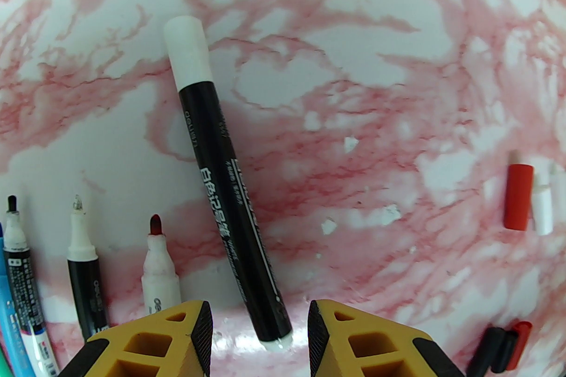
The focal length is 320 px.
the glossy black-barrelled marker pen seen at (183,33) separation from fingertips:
11 cm
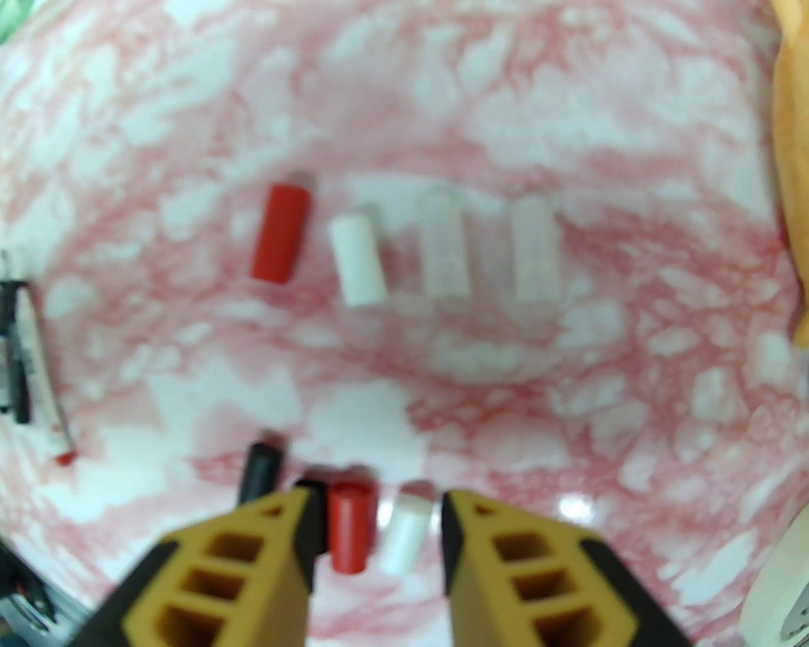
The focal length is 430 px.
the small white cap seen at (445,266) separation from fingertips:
9 cm
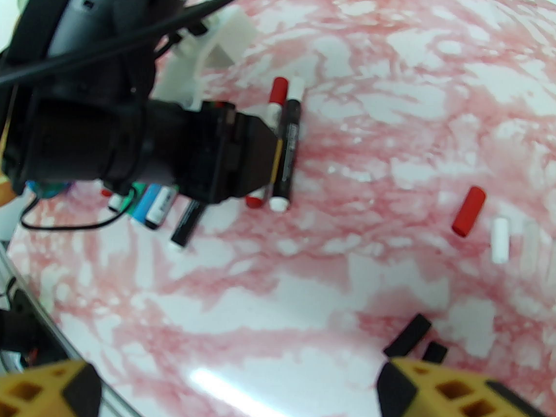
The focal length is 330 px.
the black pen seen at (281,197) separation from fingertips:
19 cm
